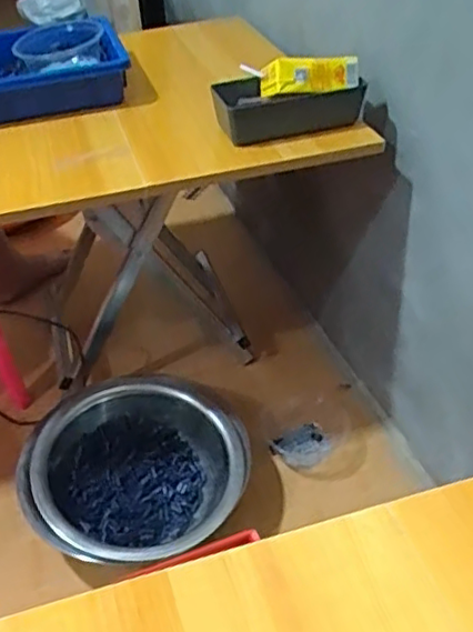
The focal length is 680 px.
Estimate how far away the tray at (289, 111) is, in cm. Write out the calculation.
Opposite edges: (216, 117), (366, 89)
True span ≈ 19.6 cm
Span in the image = √((366 − 216)² + (117 − 89)²) = 153 px
Depth = focal length × true span / span in the image = 680 × 19.6 / 153 = 87.1 cm
